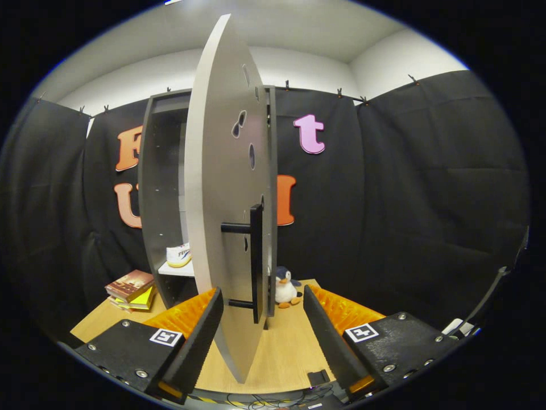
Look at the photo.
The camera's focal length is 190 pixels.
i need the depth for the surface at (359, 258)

Roughly 43.0 inches

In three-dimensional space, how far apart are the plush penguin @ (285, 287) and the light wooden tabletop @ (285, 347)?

Roughly 12.1 inches

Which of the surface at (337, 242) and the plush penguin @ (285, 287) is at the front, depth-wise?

The plush penguin @ (285, 287)

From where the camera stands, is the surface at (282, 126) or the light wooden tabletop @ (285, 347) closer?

The light wooden tabletop @ (285, 347)

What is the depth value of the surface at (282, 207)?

Roughly 38.5 inches

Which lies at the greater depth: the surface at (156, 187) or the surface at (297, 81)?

The surface at (297, 81)

